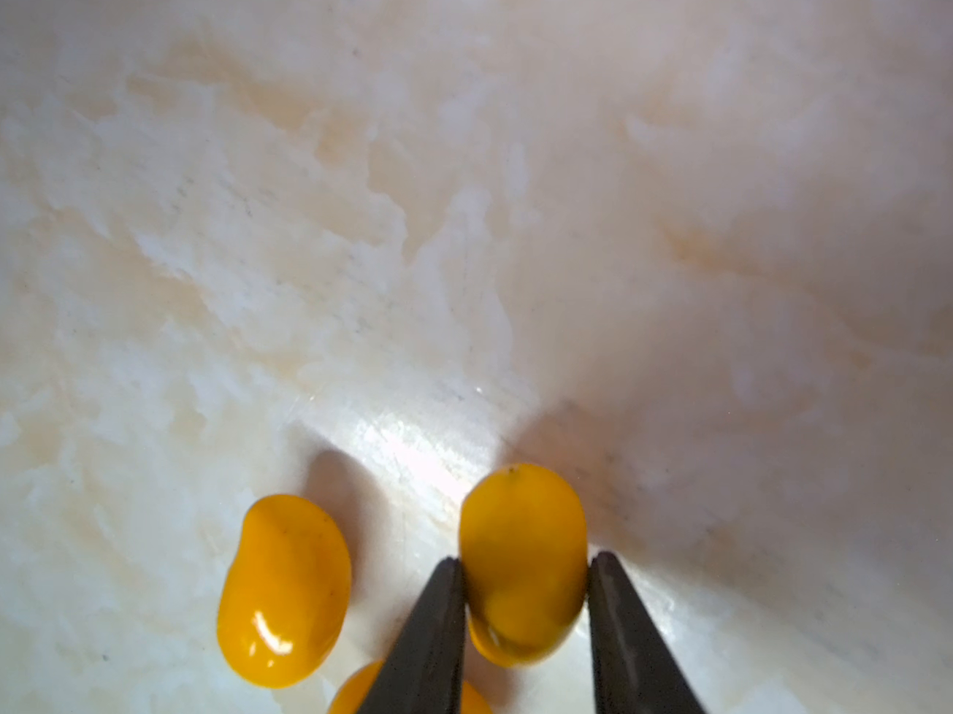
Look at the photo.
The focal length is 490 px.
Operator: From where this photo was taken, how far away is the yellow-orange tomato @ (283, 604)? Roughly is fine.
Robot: 10cm
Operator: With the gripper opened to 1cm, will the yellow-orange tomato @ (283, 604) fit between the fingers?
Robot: no
